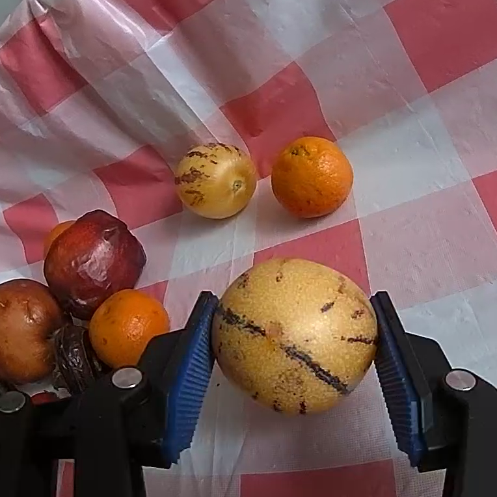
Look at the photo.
### i need to know: does the smaller melon at (217,181) go farther from the camera or closer to the camera when it's moved to the streaked yellow melon at (295,335)?
A. farther
B. closer
B

### To land on the smaller melon at (217,181), should the streaked yellow melon at (295,335) move up or down on screen?
A. up
B. down
A

### Going by the photo, to move the smaller melon at (217,181) to where the streaked yellow melon at (295,335) is, would you go right or left?
A. right
B. left
A

### Is the width of the smaller melon at (217,181) shorter than 2.2 cm?
A. Yes
B. No
B

